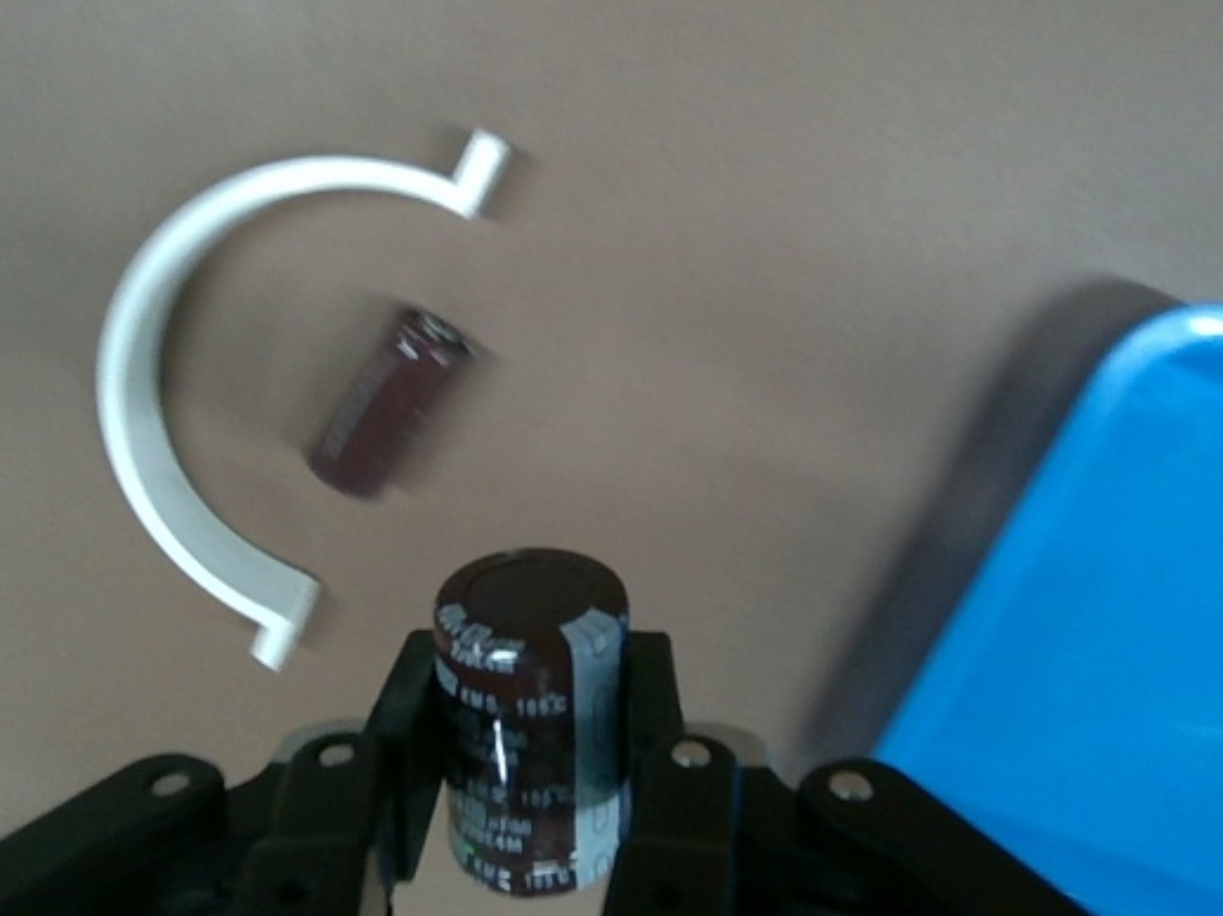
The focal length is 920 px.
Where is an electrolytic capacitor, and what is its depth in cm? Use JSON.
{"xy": [525, 716], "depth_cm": 13.0}
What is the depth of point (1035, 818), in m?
0.370
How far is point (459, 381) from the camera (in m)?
0.319
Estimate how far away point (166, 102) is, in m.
0.292
